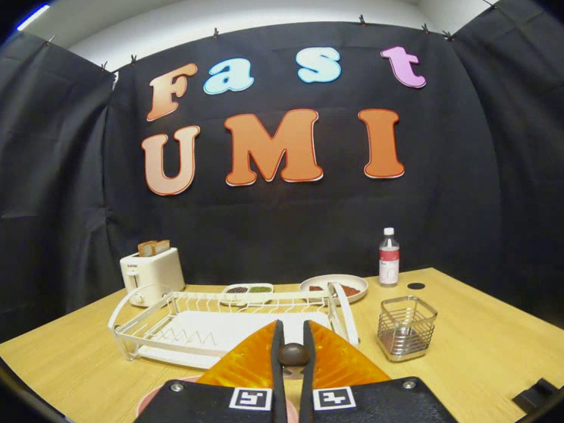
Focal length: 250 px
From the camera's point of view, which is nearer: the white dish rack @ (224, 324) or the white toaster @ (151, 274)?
The white dish rack is closest.
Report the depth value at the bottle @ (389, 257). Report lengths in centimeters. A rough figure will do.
The bottle @ (389, 257) sits about 63 centimeters away.
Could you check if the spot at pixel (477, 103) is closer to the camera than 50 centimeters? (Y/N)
N
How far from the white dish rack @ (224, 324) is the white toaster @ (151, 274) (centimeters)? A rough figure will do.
Close to 25 centimeters.
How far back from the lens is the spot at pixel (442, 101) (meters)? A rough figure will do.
It's roughly 0.77 meters from the lens.
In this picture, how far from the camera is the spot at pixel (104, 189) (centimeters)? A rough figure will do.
Estimated at 93 centimeters.
